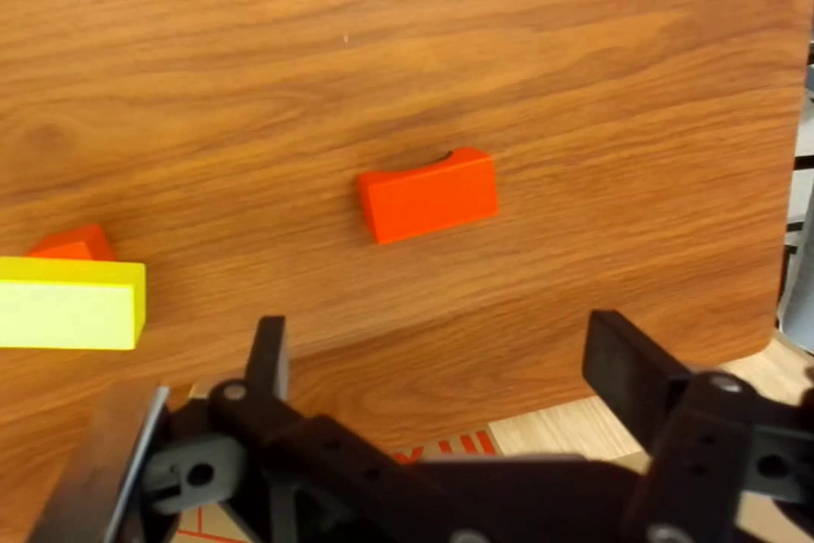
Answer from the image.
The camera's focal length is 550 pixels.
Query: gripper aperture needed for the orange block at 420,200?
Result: 0.029 metres
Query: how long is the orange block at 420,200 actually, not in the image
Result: 0.060 metres
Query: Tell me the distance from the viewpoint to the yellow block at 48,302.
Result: 0.214 metres
